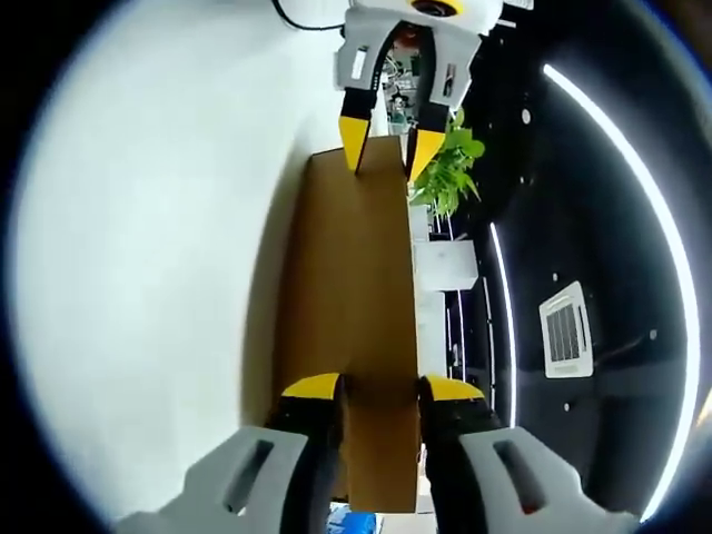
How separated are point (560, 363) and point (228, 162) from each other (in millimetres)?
3040

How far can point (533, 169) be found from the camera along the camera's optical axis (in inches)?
93.89

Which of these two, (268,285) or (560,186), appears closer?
(268,285)

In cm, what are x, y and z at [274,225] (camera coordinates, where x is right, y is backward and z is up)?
(-7.1, -15.5, 3.3)

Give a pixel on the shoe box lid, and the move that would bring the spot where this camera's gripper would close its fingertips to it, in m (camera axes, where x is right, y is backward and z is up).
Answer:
(350, 289), offset (-0.025, -0.010, 0.045)

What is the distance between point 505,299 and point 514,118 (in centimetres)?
297.9

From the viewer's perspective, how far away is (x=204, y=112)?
7.6 centimetres

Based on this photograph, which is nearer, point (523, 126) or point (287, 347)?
point (287, 347)

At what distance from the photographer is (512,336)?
131.07 inches

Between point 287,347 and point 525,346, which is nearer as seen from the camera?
point 287,347

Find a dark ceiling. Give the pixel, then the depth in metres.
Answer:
(556, 223), 2.127 metres

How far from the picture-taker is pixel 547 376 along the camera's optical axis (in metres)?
2.102

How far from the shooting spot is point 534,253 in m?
2.685

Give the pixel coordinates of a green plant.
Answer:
(451, 168)

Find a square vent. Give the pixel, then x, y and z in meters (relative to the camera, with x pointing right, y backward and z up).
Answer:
[567, 328], at (2.093, -1.835, -0.617)

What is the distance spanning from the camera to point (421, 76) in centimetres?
12.9

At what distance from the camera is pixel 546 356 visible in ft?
7.255

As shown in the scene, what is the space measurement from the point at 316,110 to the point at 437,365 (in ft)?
3.733

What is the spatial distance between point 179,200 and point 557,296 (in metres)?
2.980

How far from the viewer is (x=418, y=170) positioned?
17.4cm

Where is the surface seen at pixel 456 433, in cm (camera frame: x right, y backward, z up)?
(2.7, -6.1, -5.4)
